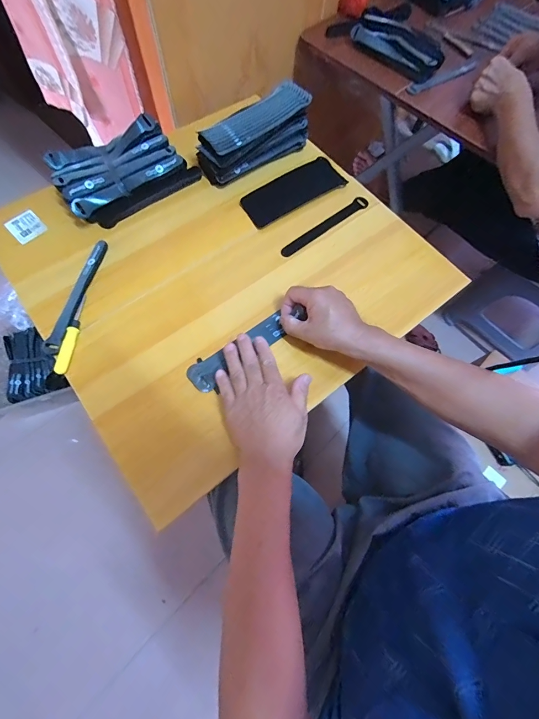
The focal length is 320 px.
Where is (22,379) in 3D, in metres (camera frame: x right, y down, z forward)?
(-0.660, 0.054, 0.868)

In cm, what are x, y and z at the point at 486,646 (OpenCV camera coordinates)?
(14.8, 19.6, 22.1)

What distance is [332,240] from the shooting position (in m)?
0.56

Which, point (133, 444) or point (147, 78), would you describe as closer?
point (133, 444)

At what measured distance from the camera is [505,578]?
259 mm

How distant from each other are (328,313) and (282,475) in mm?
209

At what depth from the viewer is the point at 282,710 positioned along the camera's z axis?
24.7cm

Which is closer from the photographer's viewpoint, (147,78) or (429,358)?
(429,358)

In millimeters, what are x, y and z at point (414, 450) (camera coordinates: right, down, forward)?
(218, 137, 486)

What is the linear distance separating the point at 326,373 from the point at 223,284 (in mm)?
209

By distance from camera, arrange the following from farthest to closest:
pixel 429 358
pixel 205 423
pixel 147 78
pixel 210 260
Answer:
pixel 147 78
pixel 210 260
pixel 205 423
pixel 429 358

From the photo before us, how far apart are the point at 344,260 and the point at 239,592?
482 millimetres

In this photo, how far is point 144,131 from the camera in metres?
0.55

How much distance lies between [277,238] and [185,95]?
0.37 meters

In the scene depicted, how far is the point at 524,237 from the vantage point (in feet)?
2.38

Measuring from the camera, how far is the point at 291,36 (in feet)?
2.64

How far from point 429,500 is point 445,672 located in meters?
0.25

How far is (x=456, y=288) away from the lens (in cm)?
51.6

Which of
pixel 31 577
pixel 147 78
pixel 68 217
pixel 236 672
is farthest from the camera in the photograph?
pixel 31 577

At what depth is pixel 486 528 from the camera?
12.51 inches

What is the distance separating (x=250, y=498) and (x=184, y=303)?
29.4 centimetres

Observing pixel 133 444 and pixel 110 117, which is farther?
pixel 110 117

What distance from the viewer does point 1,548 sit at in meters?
0.85
